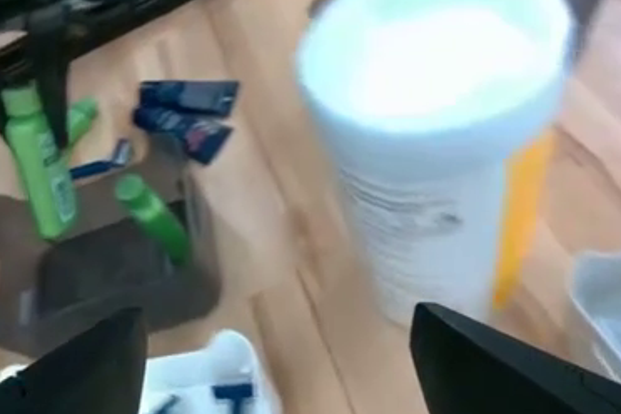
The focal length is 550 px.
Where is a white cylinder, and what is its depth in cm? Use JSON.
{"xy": [436, 45], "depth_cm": 21.3}
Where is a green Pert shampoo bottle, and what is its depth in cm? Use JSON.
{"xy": [29, 136], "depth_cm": 33.8}
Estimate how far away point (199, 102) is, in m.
0.549
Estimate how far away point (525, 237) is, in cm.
28.2
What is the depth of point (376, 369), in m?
0.371
